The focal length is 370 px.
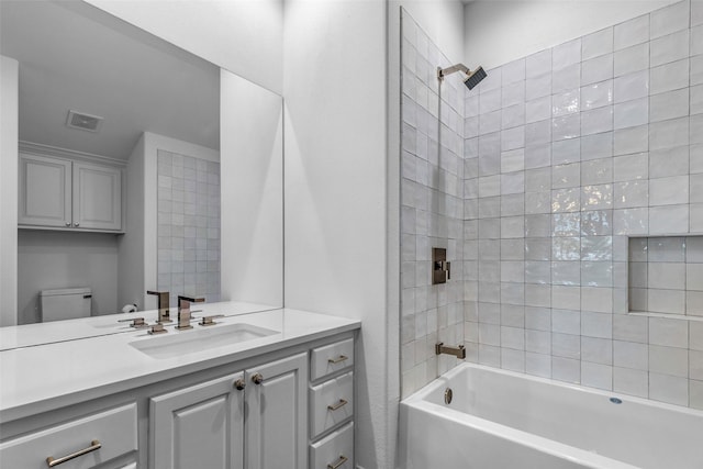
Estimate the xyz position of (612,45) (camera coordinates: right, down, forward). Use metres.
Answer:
(1.29, -0.94, 1.82)

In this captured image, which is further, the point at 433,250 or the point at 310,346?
the point at 433,250

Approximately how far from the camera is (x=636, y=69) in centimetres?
175

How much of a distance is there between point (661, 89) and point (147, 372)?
2326 millimetres

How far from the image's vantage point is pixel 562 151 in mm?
1946

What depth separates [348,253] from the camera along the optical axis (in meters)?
1.73

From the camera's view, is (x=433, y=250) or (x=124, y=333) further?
(x=433, y=250)

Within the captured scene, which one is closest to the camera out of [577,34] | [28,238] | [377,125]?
[28,238]

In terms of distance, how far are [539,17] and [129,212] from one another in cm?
232

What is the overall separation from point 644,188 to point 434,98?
108cm

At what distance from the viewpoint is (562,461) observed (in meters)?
1.24

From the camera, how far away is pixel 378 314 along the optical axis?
5.32 feet

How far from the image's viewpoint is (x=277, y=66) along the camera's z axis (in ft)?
6.79

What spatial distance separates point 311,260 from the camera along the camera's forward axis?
189cm

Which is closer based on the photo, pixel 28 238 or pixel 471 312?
pixel 28 238

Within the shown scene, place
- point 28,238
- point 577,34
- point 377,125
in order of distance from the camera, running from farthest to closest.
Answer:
point 577,34 → point 377,125 → point 28,238

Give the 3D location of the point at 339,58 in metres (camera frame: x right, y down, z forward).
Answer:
(-0.06, -0.86, 1.80)

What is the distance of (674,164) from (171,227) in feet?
7.41

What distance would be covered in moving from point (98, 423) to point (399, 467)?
1301 millimetres

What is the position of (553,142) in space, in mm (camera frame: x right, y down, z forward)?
(1086, -497, 1981)

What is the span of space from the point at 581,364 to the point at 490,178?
110cm

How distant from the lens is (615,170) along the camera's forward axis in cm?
179

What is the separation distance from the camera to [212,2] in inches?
68.9
